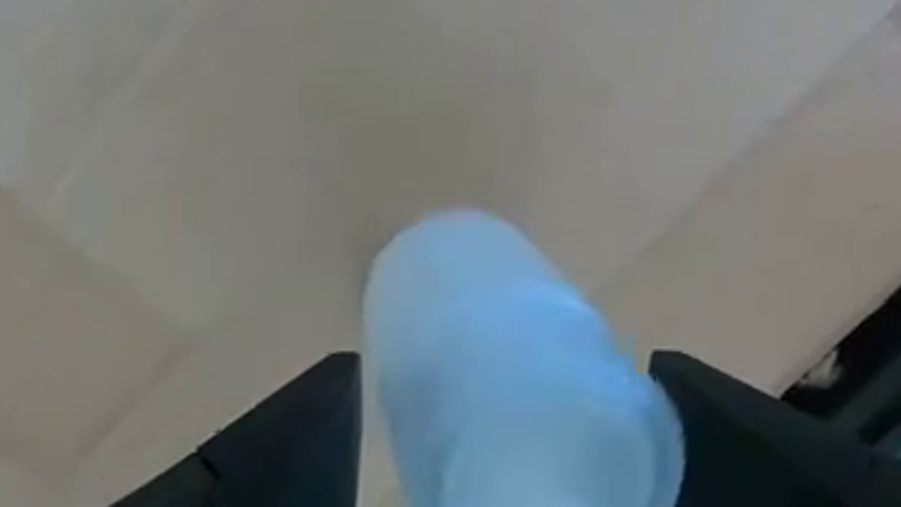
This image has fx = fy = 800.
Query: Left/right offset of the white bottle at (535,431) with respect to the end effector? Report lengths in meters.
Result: Right by 0.002m
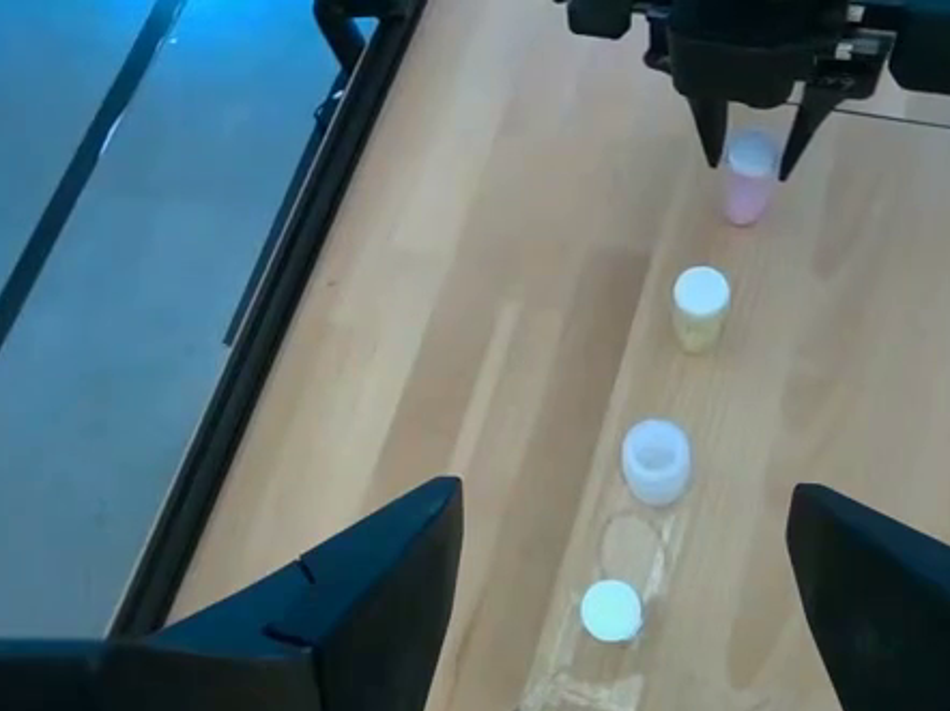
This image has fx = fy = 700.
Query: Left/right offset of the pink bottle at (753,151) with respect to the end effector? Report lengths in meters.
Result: Right by 0.089m
